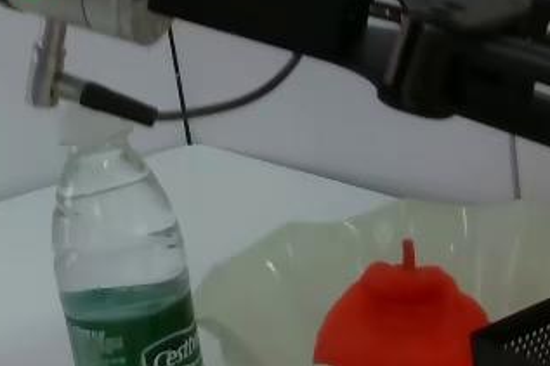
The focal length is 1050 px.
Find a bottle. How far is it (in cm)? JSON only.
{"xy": [122, 271], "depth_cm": 45.5}
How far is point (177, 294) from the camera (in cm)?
46.5
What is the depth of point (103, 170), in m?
0.457
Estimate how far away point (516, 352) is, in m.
0.315
